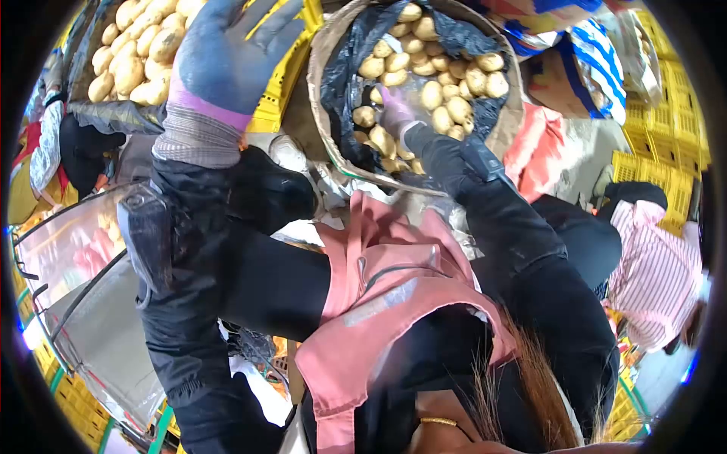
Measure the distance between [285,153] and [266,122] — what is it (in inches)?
4.06

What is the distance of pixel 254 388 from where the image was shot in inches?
19.62

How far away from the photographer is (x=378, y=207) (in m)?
0.70

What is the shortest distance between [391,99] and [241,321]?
0.55m

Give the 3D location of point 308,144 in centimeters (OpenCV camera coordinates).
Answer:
(-16.7, -23.4, 65.4)

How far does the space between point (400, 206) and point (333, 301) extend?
16.82 inches

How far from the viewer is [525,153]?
386mm

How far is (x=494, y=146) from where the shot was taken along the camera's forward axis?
0.48 metres

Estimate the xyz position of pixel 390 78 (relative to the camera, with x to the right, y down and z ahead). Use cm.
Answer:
(7.1, -39.2, 54.0)

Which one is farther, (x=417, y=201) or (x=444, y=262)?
(x=417, y=201)

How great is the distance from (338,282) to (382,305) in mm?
124

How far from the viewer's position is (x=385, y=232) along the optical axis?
70.0cm

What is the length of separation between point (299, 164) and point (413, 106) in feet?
1.20

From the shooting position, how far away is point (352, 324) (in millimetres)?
267

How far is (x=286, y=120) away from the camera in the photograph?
61.4 cm

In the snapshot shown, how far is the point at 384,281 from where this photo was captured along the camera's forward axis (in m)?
0.38

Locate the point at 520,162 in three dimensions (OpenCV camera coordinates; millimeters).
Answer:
(317, -123, 385)

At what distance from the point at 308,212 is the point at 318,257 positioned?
0.22m

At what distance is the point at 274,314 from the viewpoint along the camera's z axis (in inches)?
12.68
